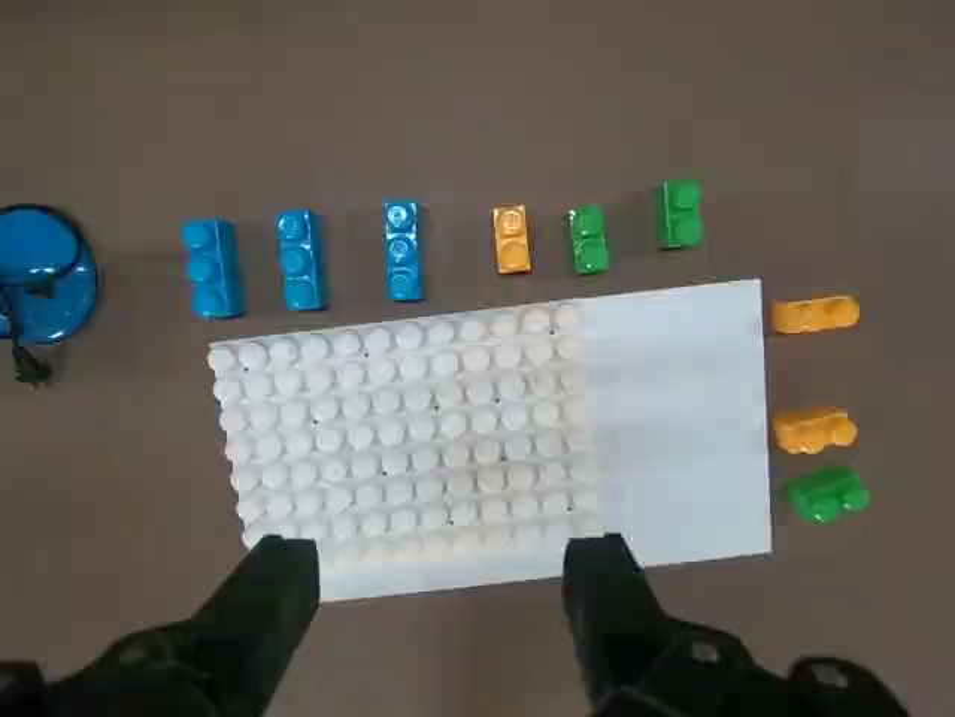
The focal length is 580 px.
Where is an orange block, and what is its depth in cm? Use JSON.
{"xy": [511, 239], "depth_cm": 54.7}
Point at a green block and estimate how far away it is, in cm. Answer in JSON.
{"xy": [825, 495], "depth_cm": 58.9}
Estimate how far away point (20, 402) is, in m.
0.62
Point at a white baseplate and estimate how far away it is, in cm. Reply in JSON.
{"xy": [672, 417], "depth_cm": 60.4}
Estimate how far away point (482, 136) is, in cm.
57.8
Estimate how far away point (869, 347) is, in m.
0.61
